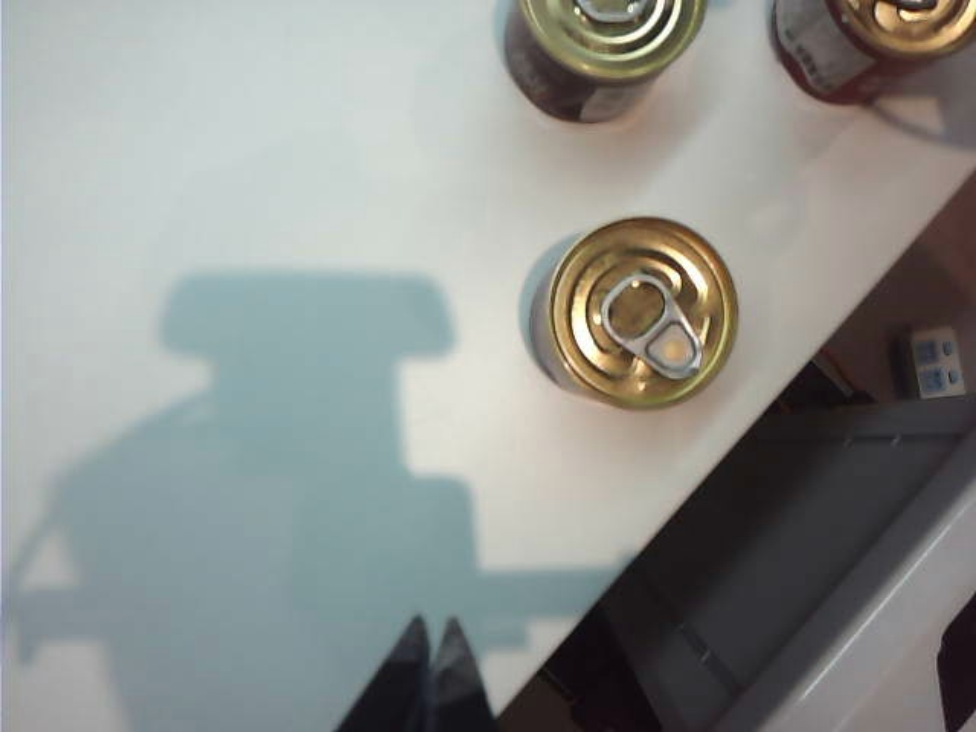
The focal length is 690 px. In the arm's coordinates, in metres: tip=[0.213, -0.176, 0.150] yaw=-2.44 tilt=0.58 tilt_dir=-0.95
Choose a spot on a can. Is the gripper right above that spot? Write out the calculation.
Can: at (635, 313)
Where the gripper would land: (449, 515)
Offset right in the image ≈ 0.051 m
Offset up in the image ≈ 0.062 m
Image right, in the arm's axes = (cos(yaw), sin(yaw)) = (cos(-2.44), sin(-2.44)) = (-0.764, -0.645)
Image up, in the arm's axes = (-sin(yaw), cos(yaw)) = (0.645, -0.764)
Move = offset right × image right + offset up × image up = 0.051 × (-0.764, -0.645) + 0.062 × (0.645, -0.764) = (0.001, -0.080) m
New position = tip + move = (0.213, -0.176) + (0.001, -0.080) = (0.214, -0.256) m
Length of the move = √(0.001² + (-0.080)²) = 0.080 m
Lined up (within 0.02 m)? 0.080 ≥ 0.02, so no
